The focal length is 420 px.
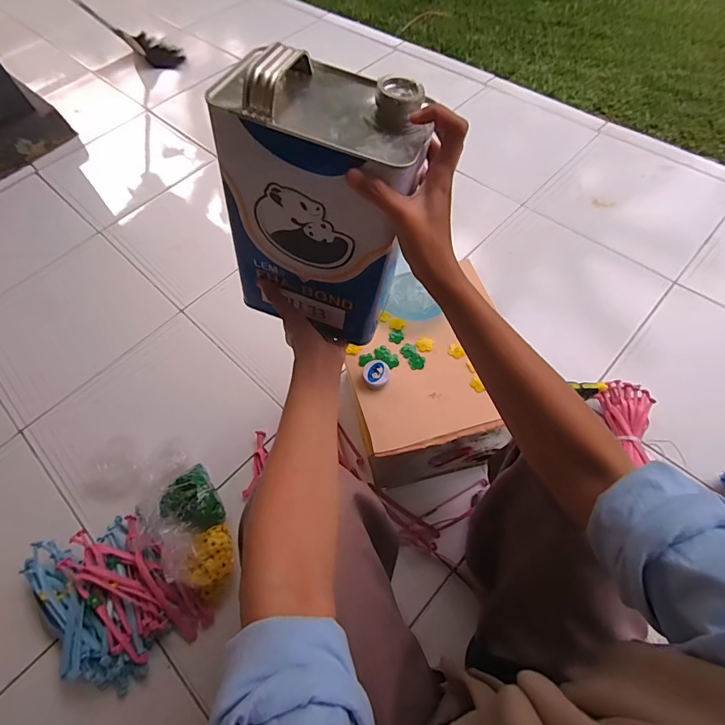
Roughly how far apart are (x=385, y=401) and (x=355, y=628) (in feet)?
0.908

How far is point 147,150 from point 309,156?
5.061 feet

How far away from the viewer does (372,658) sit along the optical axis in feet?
1.184

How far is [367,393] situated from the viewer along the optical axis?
0.574 m

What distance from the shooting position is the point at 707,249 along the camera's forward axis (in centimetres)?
95.6

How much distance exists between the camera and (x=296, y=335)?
44.3 centimetres

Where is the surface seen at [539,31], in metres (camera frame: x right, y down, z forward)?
(0.770, -1.441, 1.804)

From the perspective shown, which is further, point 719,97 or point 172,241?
point 719,97

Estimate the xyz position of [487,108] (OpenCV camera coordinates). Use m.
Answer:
(0.410, -0.830, 1.357)

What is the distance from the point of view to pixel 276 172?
0.342m

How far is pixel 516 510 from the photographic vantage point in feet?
1.309

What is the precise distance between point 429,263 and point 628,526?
0.230 m

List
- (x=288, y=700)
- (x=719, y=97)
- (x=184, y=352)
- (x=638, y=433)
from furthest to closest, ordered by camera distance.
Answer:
(x=719, y=97) → (x=184, y=352) → (x=638, y=433) → (x=288, y=700)

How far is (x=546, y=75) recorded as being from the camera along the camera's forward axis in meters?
1.687

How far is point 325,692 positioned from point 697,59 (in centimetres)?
236.7

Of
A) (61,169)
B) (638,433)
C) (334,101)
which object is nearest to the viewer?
(334,101)

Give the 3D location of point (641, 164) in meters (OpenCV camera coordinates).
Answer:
(0.734, -0.521, 1.085)

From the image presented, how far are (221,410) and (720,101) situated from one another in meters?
2.019

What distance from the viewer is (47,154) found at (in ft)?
4.077

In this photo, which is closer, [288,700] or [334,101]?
[288,700]

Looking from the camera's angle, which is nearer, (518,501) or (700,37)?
(518,501)

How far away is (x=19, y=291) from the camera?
1.032 metres

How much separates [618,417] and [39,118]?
168.3 cm
